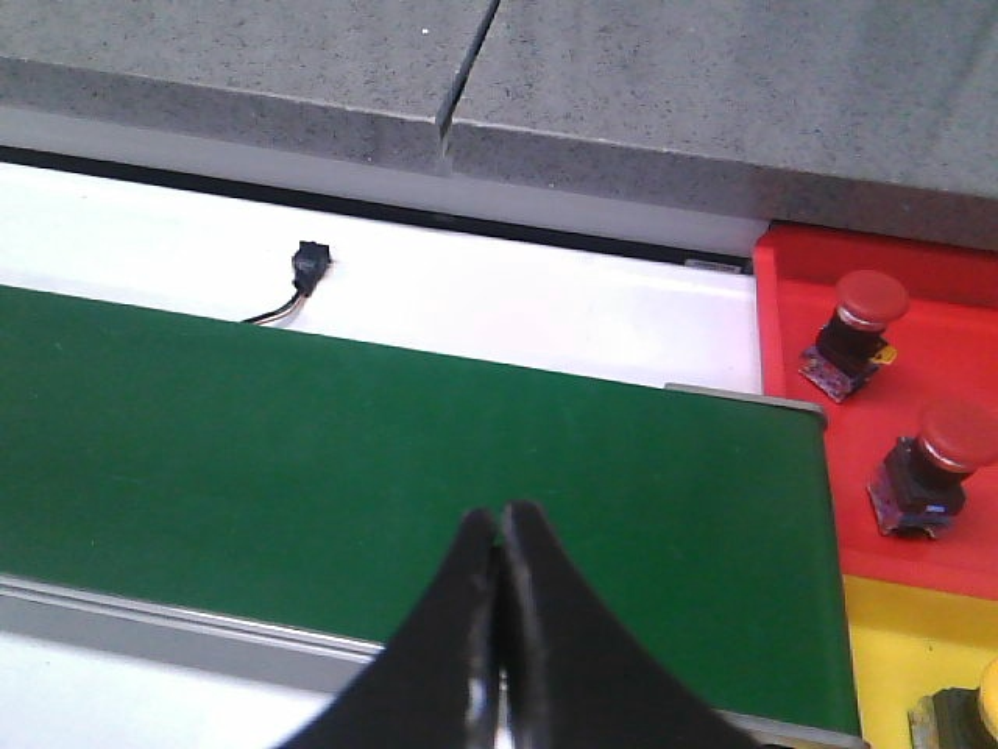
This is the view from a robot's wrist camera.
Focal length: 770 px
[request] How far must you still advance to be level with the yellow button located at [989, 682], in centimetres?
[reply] Along the tool axis, the yellow button located at [989, 682] sits beyond the tool tip by 13.0 cm.
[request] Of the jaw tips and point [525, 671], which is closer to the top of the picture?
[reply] The jaw tips are closer to the top edge than point [525, 671].
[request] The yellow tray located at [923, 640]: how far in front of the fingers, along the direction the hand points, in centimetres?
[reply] Along the gripper's pointing direction, the yellow tray located at [923, 640] lies ahead of the fingertips by 20.4 cm.
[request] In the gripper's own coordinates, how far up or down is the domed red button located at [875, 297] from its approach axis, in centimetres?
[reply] The TCP, moving up or down in the tool frame to center on the domed red button located at [875, 297], needs to go 4.5 cm down.
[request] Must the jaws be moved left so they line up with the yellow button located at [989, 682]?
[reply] No.
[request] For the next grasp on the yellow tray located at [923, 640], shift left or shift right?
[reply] To reach the yellow tray located at [923, 640], the hand has to go right.
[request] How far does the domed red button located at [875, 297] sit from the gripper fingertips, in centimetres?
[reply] The gap from the gripper tips to the domed red button located at [875, 297] is around 36.7 cm.
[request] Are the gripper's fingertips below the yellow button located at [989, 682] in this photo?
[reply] No.
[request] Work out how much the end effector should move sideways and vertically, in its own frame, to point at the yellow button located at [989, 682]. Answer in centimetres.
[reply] To center the yellow button located at [989, 682] on the tool axis, the gripper moves 18.0 cm right and 14.3 cm down.
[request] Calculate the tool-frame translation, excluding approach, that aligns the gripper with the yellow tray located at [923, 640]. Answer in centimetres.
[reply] The alignment correction needed for the yellow tray located at [923, 640] in the gripper's own frame is 20.1 cm right and 18.7 cm down.
